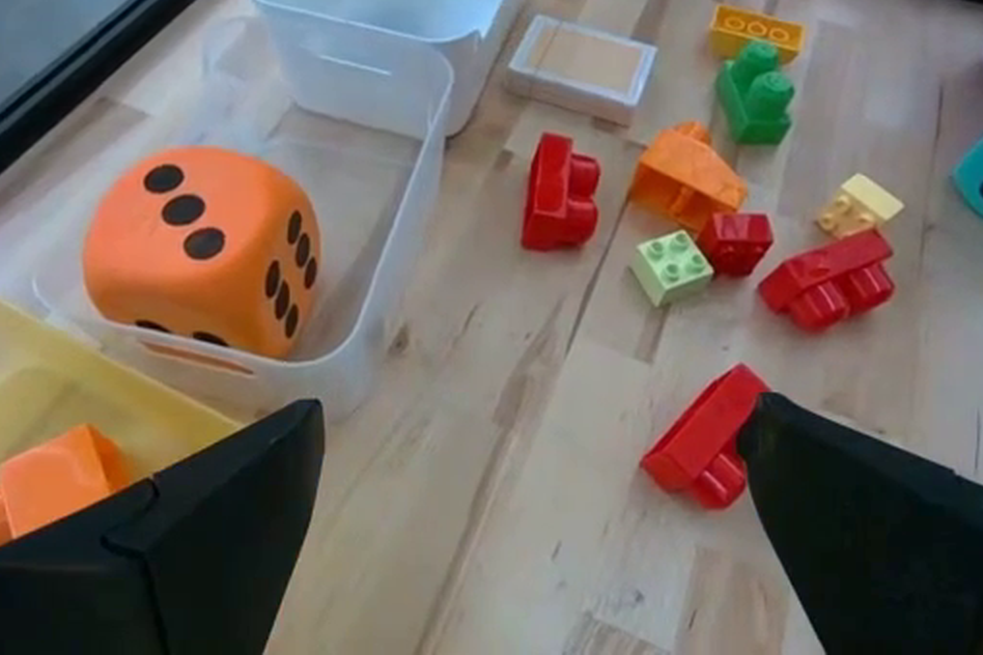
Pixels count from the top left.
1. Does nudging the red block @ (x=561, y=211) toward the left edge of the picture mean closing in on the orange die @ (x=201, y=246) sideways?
Yes
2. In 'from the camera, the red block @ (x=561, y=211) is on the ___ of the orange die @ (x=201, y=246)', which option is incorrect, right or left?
Left
